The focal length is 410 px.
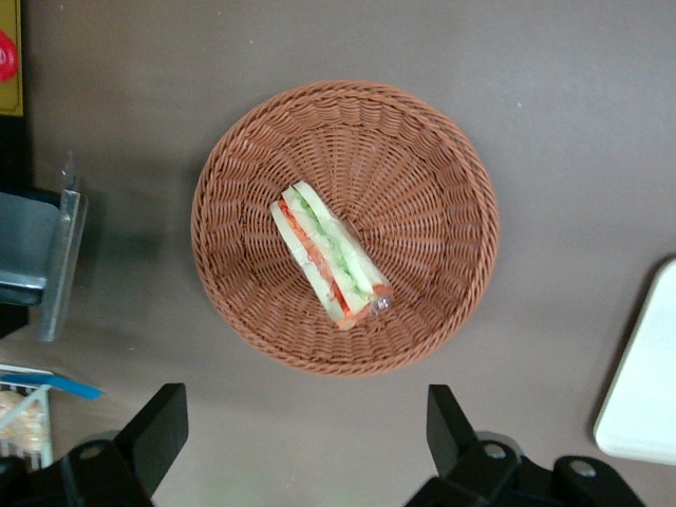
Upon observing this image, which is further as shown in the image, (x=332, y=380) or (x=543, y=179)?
(x=332, y=380)

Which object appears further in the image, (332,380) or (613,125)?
(332,380)

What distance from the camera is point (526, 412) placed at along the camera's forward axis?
1.665 ft

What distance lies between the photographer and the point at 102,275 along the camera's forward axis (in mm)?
473

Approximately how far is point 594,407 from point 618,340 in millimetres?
93

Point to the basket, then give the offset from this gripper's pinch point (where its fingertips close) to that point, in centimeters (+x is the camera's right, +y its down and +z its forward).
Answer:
(444, 158), offset (10.8, -14.5, 21.7)

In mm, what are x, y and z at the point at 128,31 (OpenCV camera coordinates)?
(-204, -219, 391)

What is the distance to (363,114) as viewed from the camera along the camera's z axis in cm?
37.7

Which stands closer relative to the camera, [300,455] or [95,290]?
[95,290]

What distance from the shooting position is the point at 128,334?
0.496 m

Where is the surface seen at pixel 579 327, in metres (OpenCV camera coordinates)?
(0.275, 0.079, 0.469)

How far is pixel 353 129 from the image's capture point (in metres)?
0.400

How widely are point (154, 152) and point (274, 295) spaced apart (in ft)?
0.643

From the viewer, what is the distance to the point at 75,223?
364 mm

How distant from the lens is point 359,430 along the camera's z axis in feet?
1.726

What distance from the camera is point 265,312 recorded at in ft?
1.466

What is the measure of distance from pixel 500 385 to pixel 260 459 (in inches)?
12.91

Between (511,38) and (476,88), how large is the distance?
2.03 inches
